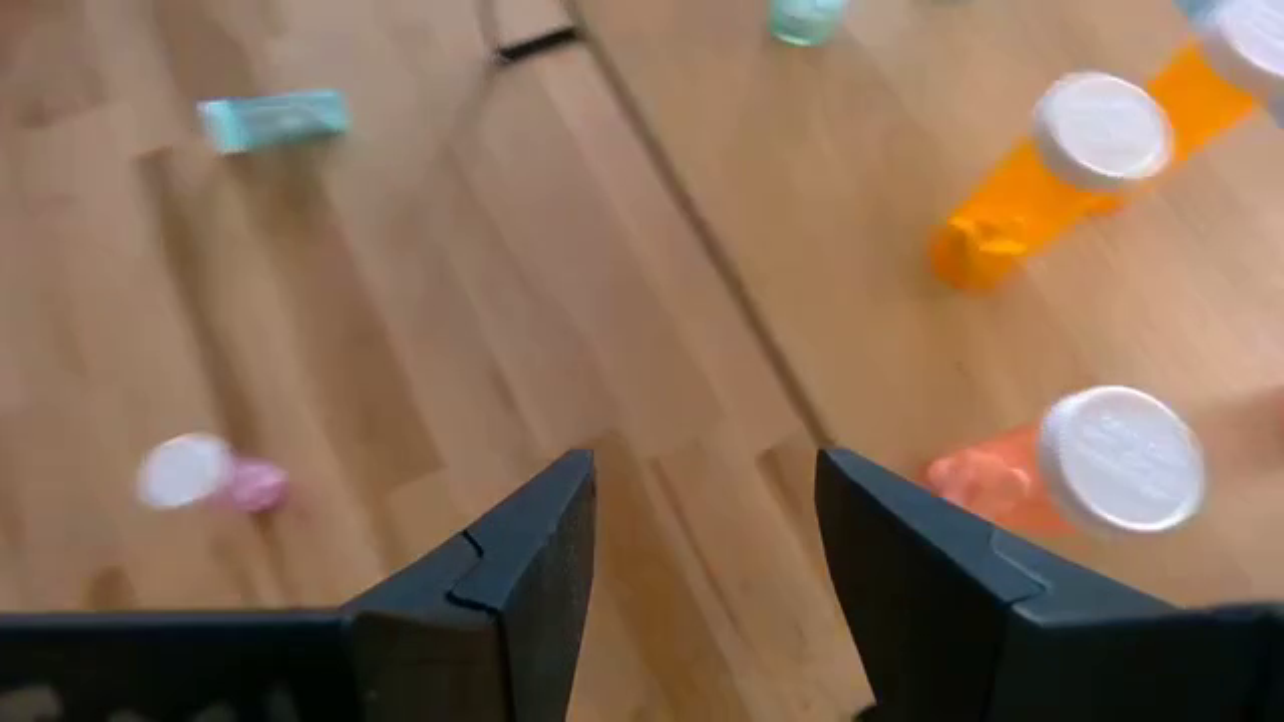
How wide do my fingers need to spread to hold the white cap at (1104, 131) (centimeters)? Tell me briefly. Maybe 2.9 centimeters.
